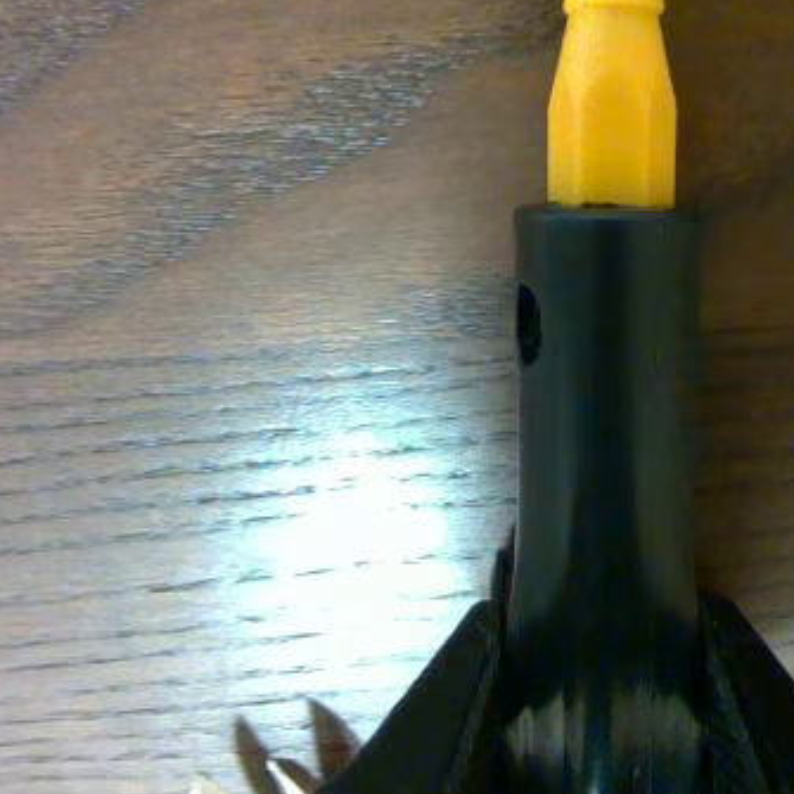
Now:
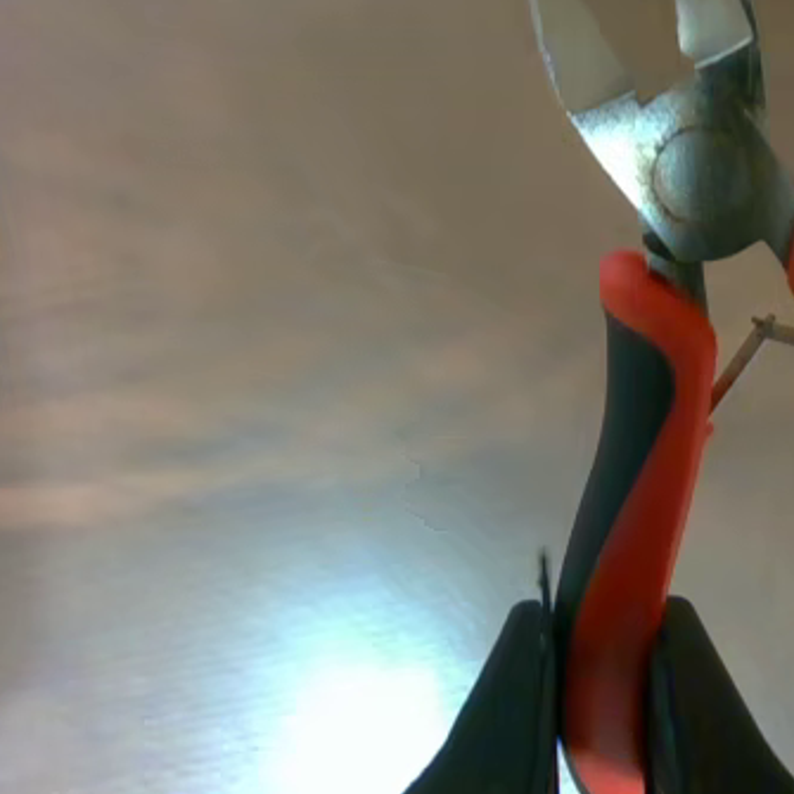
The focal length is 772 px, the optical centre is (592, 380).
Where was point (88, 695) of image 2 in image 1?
out of view
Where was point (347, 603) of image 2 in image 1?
out of view
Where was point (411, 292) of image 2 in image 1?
out of view
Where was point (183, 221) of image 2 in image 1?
out of view
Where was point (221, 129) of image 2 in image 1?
out of view
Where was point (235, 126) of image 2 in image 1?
out of view
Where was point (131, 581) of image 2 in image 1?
out of view
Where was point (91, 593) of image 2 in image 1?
out of view
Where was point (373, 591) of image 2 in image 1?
out of view
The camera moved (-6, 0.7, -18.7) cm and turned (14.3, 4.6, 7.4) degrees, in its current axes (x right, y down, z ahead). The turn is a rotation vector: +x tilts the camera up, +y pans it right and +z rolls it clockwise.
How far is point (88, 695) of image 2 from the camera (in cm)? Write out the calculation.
Same point in image 1: out of view, so can't triangulate
Estimated depth ≈ 26.9 cm
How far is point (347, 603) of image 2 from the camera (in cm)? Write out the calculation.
Same point in image 1: out of view, so can't triangulate
Estimated depth ≈ 27.0 cm
